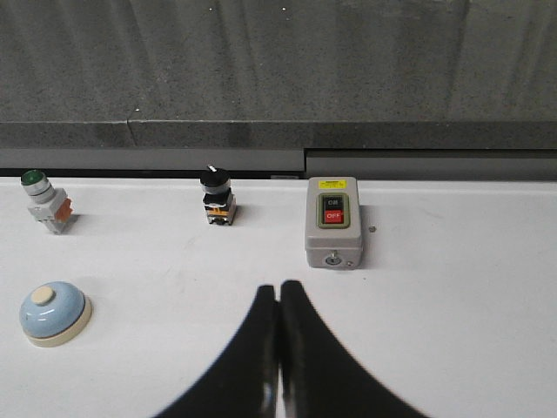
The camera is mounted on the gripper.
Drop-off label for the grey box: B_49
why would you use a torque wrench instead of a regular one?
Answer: It lets you tighten a fastener to a set torque so you don't over- or under-tighten it.
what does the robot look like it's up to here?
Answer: Probably reaching for or pressing a button
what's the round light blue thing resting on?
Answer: It is resting on the white surface.
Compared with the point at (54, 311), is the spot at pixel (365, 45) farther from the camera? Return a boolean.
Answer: true
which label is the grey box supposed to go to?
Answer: B_49
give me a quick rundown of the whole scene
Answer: A few small devices that look like switches or push buttons are spread out on a white surface. A dark grey panel runs across the back, and a dark pointed gripper tip comes up from the bottom edge. Much of the white surface is empty.
